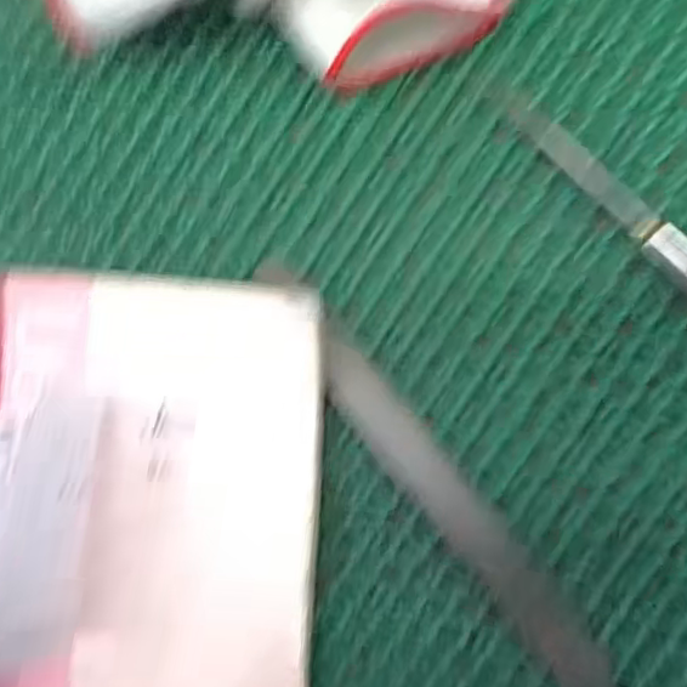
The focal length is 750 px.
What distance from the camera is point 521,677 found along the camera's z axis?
0.315 meters

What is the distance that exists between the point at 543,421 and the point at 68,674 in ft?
0.738

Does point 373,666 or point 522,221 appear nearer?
point 522,221

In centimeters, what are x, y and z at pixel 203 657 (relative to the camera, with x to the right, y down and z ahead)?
(-5.7, 12.4, 32.5)

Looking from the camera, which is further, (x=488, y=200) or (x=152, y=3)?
(x=488, y=200)

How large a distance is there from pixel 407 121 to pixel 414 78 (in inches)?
0.70

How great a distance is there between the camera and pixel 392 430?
1.022ft

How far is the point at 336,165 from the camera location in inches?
12.03

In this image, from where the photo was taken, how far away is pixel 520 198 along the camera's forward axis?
0.294m

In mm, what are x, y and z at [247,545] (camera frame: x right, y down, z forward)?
(-39, 79, 315)

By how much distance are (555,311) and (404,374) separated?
6.4cm

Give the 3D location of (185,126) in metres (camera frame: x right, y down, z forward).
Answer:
(-0.068, -0.093, 0.314)

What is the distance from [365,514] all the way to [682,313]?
0.481ft

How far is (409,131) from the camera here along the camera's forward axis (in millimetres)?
299

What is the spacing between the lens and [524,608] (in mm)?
312

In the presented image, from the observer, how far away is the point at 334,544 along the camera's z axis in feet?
1.055

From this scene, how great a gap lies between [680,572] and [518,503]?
6.3 centimetres

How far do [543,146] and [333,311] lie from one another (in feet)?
0.348

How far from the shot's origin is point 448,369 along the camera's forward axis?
30.6 centimetres

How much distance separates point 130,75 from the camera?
1.030ft

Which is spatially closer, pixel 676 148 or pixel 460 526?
pixel 676 148
